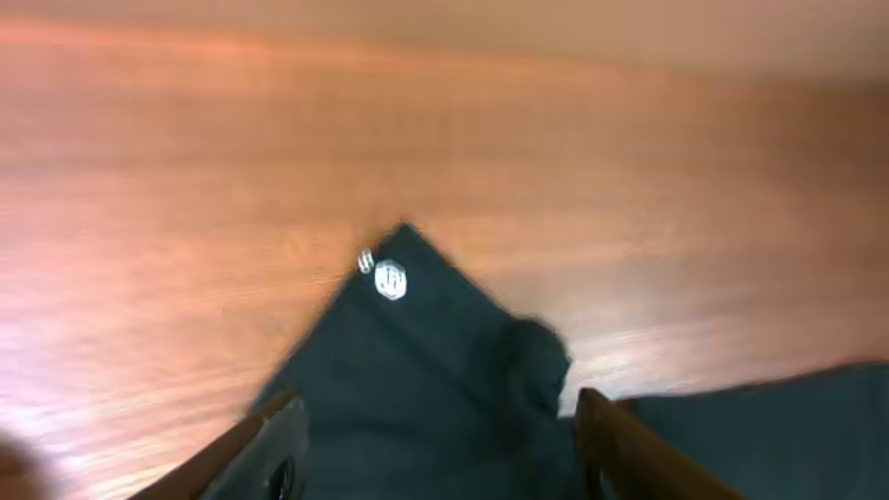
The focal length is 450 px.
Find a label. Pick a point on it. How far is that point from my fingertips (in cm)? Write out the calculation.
Where the fingertips would meet: pixel (440, 410), depth ≈ 9.5 cm
Label: pixel (391, 282), depth ≈ 26.9 cm
Forward = object depth − fingertip depth = 26.9 − 9.5 = 17.4 cm
Right of the fingertips ≈ -3.1 cm
Down from the fingertips ≈ -1.5 cm
Distance = √(forward² + right² + down²) = √(17.4² + (-3.1)² + (-1.5)²) = 17.7 cm
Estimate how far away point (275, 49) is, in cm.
29.3
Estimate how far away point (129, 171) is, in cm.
24.2
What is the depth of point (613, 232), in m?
0.341
